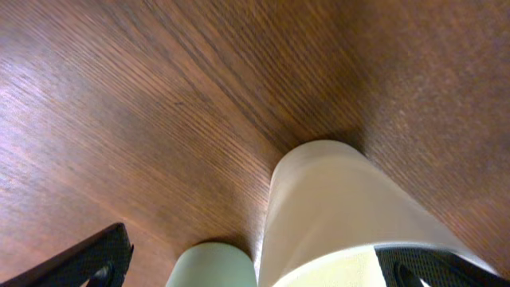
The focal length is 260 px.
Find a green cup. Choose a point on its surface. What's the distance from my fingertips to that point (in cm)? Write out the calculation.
Where the fingertips would meet: at (253, 235), depth ≈ 9.5 cm
Green cup: at (213, 265), depth ≈ 16.1 cm
Forward = object depth − fingertip depth = 16.1 − 9.5 = 6.6 cm
Right of the fingertips ≈ -2.6 cm
Down from the fingertips ≈ 4.2 cm
Distance = √(forward² + right² + down²) = √(6.6² + (-2.6)² + 4.2²) = 8.2 cm
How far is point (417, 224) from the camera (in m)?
0.076
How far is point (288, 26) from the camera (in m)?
0.119
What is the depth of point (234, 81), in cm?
13.1
